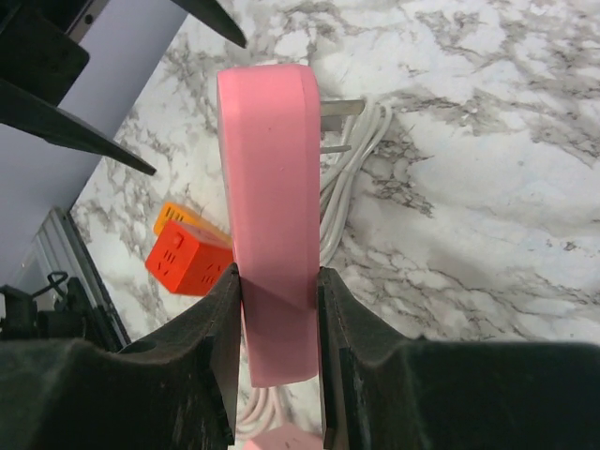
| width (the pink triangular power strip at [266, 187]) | 0.03 meters. |
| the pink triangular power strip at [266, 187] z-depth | 0.12 meters. |
